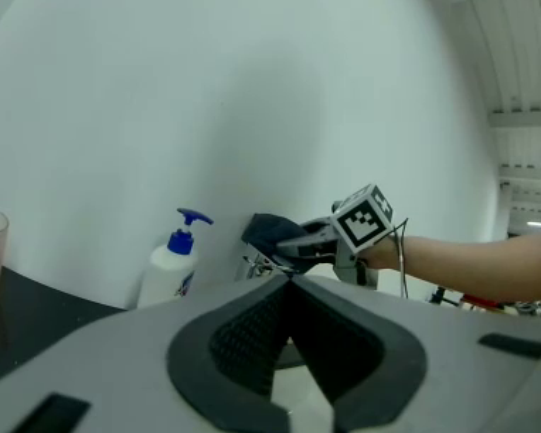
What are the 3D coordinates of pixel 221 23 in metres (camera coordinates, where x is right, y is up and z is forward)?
(-0.098, 0.344, 0.285)

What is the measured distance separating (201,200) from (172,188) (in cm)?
5.3

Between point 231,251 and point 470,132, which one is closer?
point 231,251

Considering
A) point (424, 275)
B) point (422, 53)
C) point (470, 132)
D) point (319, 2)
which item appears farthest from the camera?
point (470, 132)

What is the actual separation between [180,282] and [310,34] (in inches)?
21.35

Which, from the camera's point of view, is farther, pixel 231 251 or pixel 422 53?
pixel 422 53

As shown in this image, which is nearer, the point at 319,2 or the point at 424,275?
the point at 424,275

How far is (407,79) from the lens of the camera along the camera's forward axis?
1.802ft

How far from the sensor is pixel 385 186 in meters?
0.574

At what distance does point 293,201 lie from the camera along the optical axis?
442 mm

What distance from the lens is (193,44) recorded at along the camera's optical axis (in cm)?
27.9

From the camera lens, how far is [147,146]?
0.979ft

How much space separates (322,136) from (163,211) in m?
0.350

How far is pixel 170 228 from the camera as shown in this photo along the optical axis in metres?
0.348

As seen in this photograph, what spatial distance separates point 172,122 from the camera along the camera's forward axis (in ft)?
0.999

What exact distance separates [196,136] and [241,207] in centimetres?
14.9

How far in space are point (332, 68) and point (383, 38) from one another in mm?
300

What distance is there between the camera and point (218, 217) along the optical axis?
38.0cm

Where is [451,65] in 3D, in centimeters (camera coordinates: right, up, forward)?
(98.0, 76.1, 72.9)

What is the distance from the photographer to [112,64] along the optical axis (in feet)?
0.772

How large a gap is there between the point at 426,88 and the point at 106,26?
1009 mm

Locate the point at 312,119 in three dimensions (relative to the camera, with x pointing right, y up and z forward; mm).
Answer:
(89, 205, 416)

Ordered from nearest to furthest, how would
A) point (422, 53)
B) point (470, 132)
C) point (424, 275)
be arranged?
point (424, 275) → point (422, 53) → point (470, 132)
